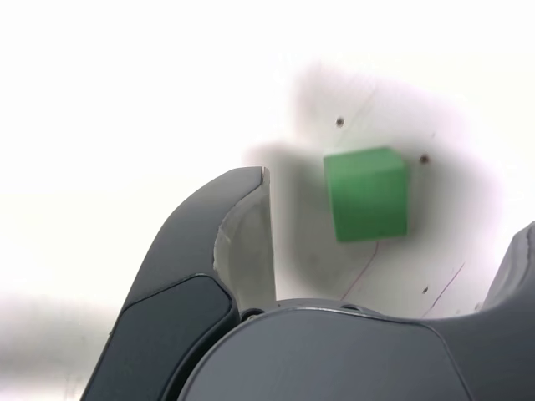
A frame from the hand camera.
- Does a 3 inches opening suffice to grasp the green cube across its width?
- Yes
- Estimate how far from the lens the green cube is. A rough figure will do.
- 7 inches, roughly.
